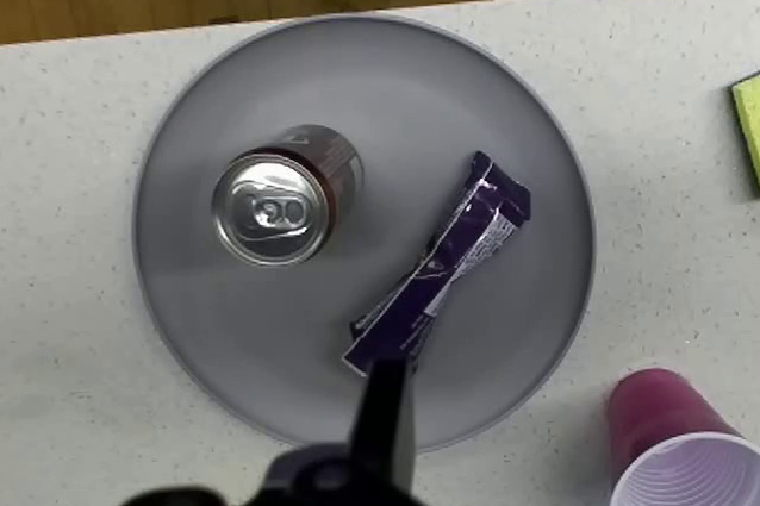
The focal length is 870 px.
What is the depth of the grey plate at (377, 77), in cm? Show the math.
Actual size ≈ 26.3 cm
Edges: (134, 220), (594, 242)
Apparent size = sqrt((594 - 134)^2 + (242 - 220)^2) = 461 px
Depth = focal length * actual size / apparent size = 870 * 26.3 / 461 = 49.6 cm
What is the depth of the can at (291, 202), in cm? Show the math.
Actual size ≈ 5.3 cm
Edges: (260, 145), (317, 249)
Apparent size = sqrt((317 - 260)^2 + (249 - 145)^2) = 119 px
Depth = focal length * actual size / apparent size = 870 * 5.3 / 119 = 38.7 cm
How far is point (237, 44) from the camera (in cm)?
45.9
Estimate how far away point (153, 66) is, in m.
0.479
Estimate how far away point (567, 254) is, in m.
0.510
